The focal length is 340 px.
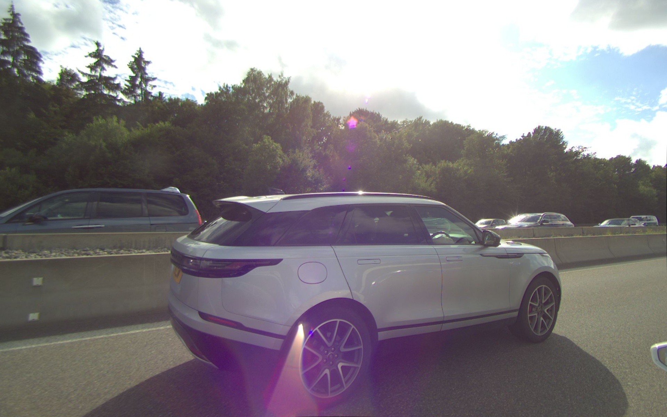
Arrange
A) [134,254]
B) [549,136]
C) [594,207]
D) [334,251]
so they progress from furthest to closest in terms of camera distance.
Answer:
[594,207], [549,136], [334,251], [134,254]

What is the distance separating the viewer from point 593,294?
641 cm

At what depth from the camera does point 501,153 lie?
62.5m

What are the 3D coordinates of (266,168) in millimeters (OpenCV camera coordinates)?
(-7066, -4223, 34851)

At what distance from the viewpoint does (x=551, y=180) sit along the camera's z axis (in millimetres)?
70900

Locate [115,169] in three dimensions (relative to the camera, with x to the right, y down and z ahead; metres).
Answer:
(-22.68, -4.06, 35.20)

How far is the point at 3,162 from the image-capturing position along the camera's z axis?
34.0 metres

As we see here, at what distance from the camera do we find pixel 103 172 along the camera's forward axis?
34.0m

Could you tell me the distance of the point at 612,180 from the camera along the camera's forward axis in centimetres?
7948

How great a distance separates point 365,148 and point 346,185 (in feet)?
18.4

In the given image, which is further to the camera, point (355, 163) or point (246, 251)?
point (355, 163)

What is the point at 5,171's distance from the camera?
103 feet

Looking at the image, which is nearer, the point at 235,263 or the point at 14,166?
the point at 235,263

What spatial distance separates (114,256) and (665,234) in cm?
2128

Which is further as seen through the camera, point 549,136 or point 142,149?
point 549,136

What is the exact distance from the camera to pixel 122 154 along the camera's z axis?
1416 inches

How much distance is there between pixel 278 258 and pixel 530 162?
2674 inches

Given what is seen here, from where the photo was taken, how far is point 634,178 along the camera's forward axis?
76603mm

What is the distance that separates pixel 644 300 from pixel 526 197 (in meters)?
58.6

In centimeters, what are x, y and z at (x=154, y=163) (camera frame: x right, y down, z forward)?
(-2102, -533, 3960)

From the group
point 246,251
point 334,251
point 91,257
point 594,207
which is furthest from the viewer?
point 594,207

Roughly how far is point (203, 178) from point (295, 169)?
41.7 feet

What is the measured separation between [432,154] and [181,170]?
49.6 metres
